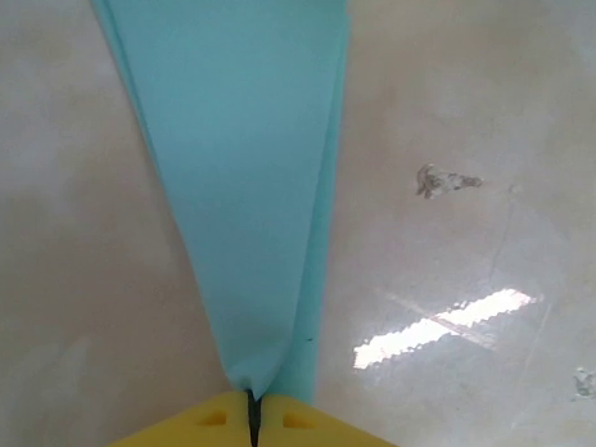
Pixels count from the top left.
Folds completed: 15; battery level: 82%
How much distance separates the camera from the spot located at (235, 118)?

approximately 9.1 cm

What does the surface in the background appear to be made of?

It appears to be made of a smooth, glossy stone-like material.

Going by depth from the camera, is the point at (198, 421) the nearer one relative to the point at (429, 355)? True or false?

true

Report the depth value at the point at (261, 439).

approximately 7.2 cm

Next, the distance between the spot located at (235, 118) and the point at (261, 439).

approximately 5.4 cm

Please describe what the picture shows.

The picture shows a yellow gripper at the tapered end of a folded light blue item, above a glossy beige surface with some worn marks and a bright reflection.

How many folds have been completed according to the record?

15 folds

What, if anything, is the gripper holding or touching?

The gripper is pinching the narrow end of a folded, light blue piece of material.

